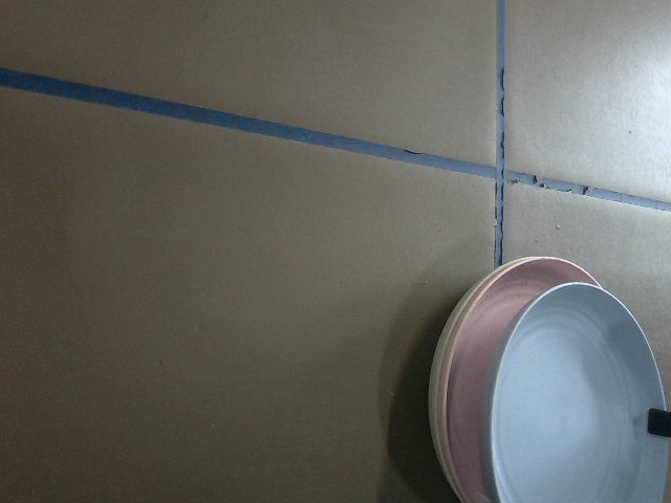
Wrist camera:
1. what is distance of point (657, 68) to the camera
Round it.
57 centimeters
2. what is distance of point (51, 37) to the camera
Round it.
27 centimeters
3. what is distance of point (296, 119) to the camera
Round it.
34 centimeters
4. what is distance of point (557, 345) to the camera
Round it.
42 centimeters
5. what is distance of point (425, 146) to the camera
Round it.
40 centimeters
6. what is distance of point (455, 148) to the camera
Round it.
41 centimeters
